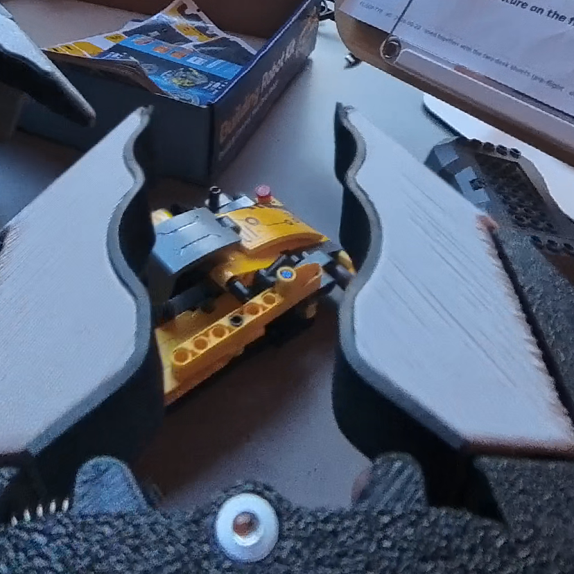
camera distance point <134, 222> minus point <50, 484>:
3.0 cm
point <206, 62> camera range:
40.6 cm
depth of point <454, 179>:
28.9 cm
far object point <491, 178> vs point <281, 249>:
point <491, 178>
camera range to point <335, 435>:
22.7 cm
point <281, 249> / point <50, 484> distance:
17.0 cm
